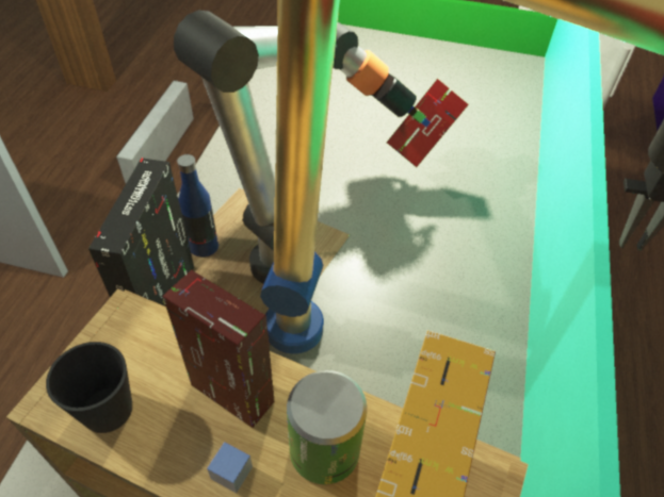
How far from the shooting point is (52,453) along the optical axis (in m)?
0.71

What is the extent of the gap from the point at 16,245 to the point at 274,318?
5.248ft

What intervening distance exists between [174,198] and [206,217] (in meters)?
0.12

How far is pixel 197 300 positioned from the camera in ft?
1.76

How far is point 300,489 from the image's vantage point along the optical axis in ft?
1.96

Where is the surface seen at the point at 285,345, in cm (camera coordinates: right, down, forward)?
(-8.3, 17.1, 104.4)

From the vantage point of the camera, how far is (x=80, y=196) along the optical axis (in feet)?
8.63

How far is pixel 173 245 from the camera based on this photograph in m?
1.05

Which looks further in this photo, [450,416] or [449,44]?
[449,44]

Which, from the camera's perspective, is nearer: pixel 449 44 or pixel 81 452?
pixel 81 452

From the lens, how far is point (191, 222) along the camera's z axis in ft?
3.72

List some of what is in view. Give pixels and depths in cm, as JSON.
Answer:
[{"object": "box", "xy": [144, 236], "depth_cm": 92.5}, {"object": "bottle", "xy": [196, 210], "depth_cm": 110.8}]

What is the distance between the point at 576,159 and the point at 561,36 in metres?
0.63

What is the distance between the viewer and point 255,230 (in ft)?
3.54

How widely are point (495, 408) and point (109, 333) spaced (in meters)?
0.65

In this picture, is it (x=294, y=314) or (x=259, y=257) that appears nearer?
(x=294, y=314)

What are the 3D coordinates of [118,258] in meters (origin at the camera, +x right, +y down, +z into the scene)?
(-0.308, 0.014, 0.859)

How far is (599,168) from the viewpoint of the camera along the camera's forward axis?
3.041 ft
